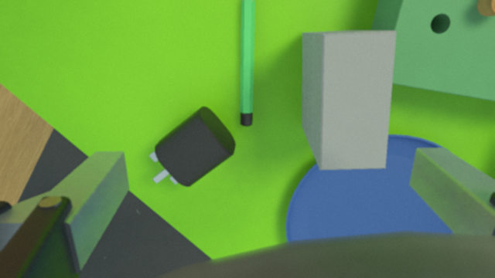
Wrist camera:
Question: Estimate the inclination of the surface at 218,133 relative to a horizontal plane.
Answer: 89 degrees

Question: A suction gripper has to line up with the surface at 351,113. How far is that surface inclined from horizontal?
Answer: 0 degrees

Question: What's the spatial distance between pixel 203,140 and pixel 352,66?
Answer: 101 mm

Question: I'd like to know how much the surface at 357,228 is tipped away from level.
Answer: 0 degrees

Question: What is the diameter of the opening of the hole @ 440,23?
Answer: 10 mm

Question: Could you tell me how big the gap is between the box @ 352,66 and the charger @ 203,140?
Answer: 48 mm

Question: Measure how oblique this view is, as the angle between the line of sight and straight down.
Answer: 18 degrees

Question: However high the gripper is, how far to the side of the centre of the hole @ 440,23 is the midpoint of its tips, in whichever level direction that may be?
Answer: 104 mm

